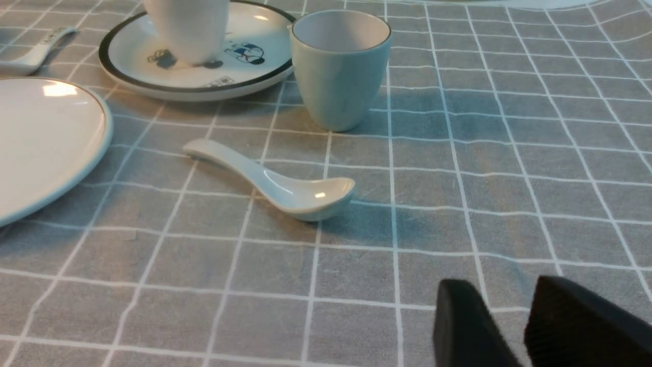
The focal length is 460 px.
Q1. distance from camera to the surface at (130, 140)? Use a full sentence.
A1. In this image, the depth of the surface at (130, 140) is roughly 0.359 m.

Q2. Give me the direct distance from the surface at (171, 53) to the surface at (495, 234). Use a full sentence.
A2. The segment joining the surface at (171, 53) and the surface at (495, 234) has a length of 0.343 m.

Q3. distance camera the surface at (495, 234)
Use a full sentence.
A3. From the viewpoint of this photo, the surface at (495, 234) is 0.302 m away.

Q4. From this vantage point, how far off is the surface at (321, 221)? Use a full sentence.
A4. In camera coordinates, the surface at (321, 221) has a depth of 0.306 m.

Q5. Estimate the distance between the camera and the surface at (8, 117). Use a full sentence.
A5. The distance between the lens and the surface at (8, 117) is 0.361 m.

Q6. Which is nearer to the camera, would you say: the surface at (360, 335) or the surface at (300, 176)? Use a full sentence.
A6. Of the surface at (360, 335) and the surface at (300, 176), the shallower in depth is the surface at (360, 335).

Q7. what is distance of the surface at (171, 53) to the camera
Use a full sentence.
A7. Looking through the camera, the surface at (171, 53) is about 0.450 m away.

